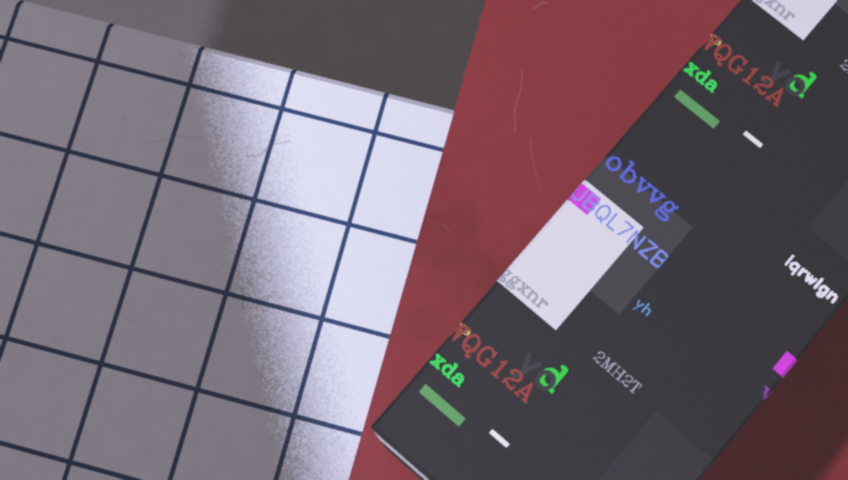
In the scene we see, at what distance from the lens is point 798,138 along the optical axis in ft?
1.048

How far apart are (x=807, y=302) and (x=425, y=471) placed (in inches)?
3.77

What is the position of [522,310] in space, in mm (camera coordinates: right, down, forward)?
(23, 16, 312)

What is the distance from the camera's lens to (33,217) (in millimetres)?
420

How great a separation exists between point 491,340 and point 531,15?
0.154 m

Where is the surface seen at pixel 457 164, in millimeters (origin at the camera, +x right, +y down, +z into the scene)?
(10, -23, 420)

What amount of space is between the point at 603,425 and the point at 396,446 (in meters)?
0.047

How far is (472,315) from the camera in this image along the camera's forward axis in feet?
1.022

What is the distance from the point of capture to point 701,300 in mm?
312

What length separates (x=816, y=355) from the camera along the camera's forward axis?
40.7 centimetres

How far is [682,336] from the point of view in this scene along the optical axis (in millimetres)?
310

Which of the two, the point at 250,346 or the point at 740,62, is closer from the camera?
the point at 740,62

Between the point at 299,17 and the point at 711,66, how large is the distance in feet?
3.478

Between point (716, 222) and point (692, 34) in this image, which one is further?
point (692, 34)

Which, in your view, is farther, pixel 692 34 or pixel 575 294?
pixel 692 34

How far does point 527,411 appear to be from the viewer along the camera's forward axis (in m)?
0.307

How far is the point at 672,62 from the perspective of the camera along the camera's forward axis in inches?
16.80

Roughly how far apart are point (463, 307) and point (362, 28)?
3.171 feet

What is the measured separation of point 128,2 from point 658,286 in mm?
1127

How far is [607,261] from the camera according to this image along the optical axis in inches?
12.36

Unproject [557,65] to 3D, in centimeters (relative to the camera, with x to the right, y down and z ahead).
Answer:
(4.2, -5.5, 42.7)
